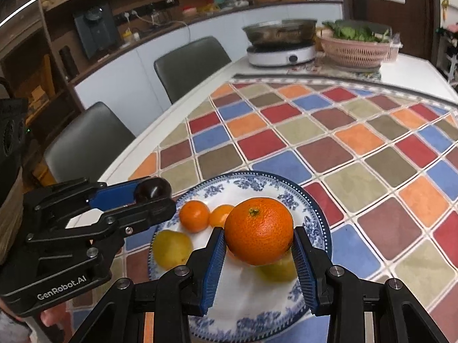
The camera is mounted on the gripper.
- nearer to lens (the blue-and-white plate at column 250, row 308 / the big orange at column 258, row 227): The big orange
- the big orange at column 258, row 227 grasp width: 1.5 inches
